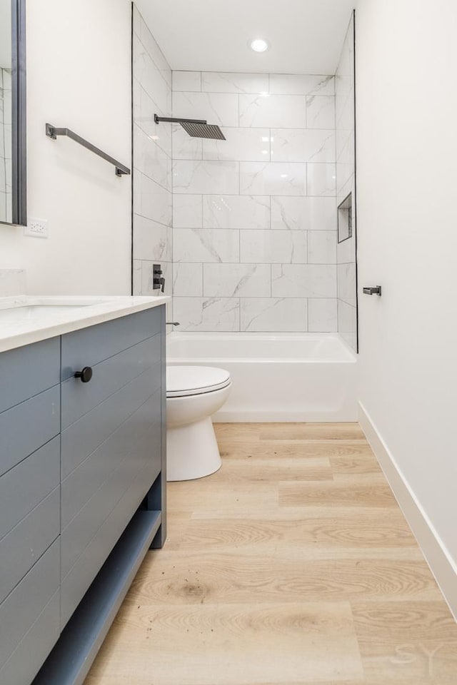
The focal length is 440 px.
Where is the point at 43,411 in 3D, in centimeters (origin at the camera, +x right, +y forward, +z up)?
(-29, 70, -11)

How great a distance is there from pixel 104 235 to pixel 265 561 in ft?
5.45

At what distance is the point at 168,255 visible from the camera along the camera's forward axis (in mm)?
3473

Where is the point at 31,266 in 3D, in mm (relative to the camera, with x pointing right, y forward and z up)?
(-710, 1595, 274)

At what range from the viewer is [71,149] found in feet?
6.09

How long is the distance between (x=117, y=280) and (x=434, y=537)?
1.88 meters

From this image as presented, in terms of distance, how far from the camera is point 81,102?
1933 mm

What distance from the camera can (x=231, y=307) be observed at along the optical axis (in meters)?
3.65

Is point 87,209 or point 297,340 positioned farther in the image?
point 297,340

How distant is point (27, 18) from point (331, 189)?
253 centimetres

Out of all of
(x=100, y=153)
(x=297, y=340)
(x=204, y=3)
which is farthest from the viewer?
(x=297, y=340)

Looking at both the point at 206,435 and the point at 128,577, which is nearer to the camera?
the point at 128,577

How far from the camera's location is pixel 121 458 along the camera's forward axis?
1.06m

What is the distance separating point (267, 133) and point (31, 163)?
7.99ft

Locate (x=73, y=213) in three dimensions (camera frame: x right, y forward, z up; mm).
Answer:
(-668, 1902, 555)

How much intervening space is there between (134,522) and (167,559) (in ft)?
0.54

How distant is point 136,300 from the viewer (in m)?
1.26

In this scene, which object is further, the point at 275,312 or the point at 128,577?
the point at 275,312

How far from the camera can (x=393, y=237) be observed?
1.84 metres

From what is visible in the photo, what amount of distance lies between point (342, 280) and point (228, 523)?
2.21 meters

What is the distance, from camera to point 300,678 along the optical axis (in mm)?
979

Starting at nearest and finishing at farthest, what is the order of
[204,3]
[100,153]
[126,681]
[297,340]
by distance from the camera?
[126,681]
[100,153]
[204,3]
[297,340]

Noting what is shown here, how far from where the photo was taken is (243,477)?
80.3 inches
